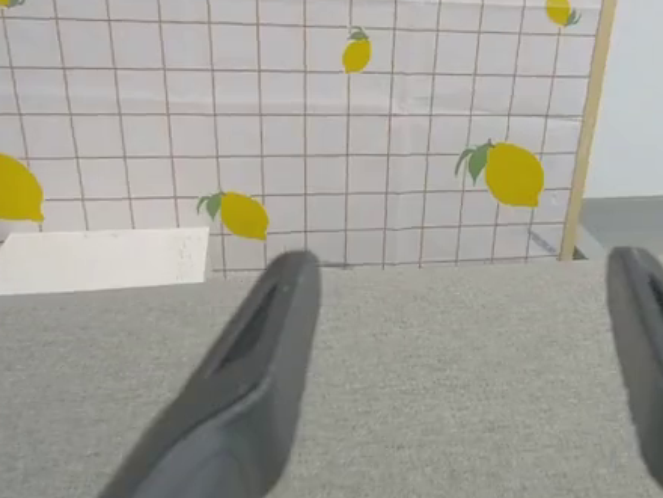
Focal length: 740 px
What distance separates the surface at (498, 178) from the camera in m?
The depth is 0.92m.
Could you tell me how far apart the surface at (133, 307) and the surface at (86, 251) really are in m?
Roughly 0.53m in a straight line.
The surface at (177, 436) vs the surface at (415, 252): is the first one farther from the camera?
nope
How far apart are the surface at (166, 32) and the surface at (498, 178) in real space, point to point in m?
Looks like 0.42m.
